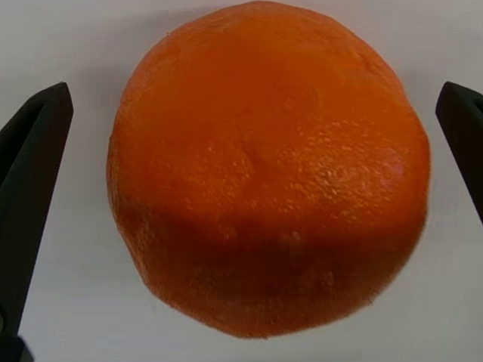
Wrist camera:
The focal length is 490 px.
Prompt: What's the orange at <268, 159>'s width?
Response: Approx. 62 millimeters.

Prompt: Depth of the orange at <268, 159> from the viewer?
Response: Approx. 83 millimeters.

